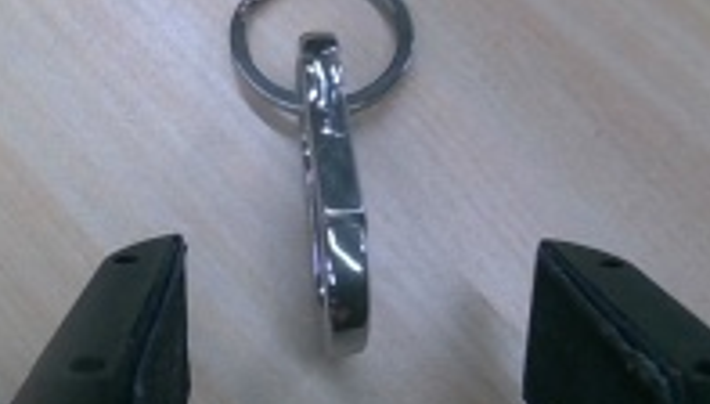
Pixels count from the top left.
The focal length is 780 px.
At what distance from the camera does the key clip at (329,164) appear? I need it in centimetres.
10.9 centimetres.
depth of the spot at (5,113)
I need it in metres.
0.127 metres.
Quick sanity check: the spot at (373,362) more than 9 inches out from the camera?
No.
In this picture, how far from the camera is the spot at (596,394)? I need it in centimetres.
8.2 centimetres.
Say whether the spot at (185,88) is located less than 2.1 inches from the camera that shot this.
No.
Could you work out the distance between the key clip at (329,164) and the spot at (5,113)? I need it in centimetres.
5.8 centimetres.
